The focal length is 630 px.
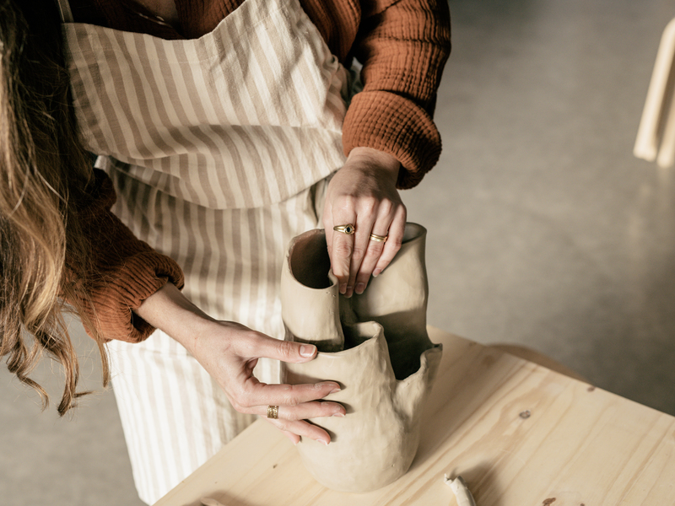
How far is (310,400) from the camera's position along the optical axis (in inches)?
25.5

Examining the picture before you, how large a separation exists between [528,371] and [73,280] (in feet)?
1.93

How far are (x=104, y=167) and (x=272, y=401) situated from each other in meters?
0.46

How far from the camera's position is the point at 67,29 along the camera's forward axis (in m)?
0.69

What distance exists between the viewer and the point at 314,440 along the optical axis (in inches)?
27.1

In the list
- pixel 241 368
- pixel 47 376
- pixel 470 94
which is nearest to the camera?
pixel 241 368

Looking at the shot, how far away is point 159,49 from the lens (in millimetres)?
741

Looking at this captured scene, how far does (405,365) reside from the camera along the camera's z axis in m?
0.77

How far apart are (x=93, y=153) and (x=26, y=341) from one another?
0.80ft

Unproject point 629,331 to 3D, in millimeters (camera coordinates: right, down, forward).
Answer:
(841, 225, 1813)

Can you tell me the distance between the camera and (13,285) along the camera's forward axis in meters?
0.65

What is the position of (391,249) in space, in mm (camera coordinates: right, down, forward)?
(60, -4, 709)

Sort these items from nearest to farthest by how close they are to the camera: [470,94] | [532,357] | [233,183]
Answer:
[233,183]
[532,357]
[470,94]

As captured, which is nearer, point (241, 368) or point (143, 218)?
point (241, 368)

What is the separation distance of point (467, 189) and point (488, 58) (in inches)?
52.5

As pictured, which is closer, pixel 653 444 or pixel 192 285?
pixel 653 444

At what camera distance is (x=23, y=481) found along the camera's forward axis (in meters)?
1.52

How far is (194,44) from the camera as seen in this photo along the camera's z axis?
2.44ft

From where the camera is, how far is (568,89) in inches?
121

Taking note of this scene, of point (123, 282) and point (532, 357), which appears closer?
point (123, 282)

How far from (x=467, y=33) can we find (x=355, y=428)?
3.50 metres

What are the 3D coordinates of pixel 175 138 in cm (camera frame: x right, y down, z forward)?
(-21, -15, 82)

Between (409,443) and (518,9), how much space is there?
4.00 metres
